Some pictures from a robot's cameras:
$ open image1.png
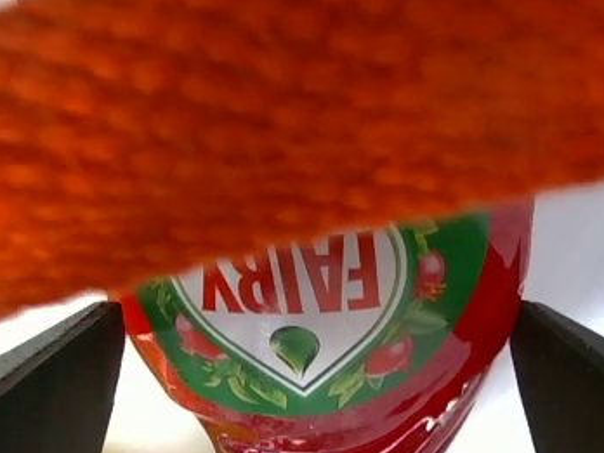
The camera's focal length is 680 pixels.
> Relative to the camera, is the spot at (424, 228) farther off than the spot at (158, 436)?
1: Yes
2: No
2
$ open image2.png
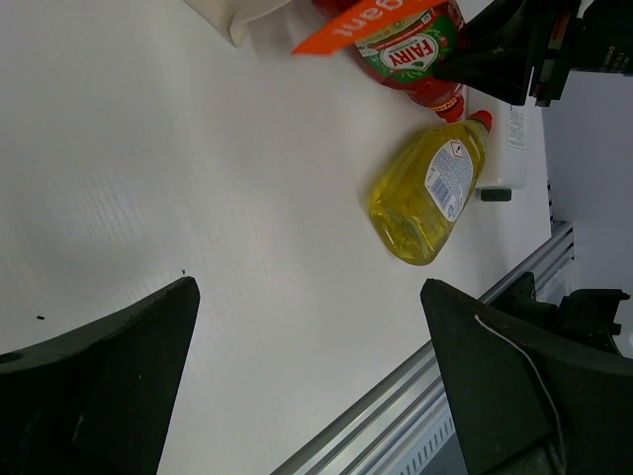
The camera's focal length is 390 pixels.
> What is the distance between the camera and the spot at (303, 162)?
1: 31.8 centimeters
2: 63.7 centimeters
1
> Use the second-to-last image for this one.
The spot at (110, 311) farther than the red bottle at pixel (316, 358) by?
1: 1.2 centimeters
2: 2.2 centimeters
2
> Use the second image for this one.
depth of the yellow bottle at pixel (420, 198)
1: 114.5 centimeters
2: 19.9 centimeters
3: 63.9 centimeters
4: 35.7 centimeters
4
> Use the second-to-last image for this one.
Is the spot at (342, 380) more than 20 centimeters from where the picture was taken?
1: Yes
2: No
2
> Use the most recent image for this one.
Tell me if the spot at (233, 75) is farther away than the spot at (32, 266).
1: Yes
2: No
1
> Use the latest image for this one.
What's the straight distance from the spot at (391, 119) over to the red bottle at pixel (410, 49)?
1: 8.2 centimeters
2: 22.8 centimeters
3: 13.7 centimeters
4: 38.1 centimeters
1
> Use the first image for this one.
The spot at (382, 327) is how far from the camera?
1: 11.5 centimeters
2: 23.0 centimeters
1
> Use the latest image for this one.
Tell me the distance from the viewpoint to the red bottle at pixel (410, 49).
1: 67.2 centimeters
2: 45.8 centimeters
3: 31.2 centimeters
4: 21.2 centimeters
3
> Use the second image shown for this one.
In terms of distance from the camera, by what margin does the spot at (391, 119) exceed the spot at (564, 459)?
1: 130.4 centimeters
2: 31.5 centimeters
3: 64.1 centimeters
2
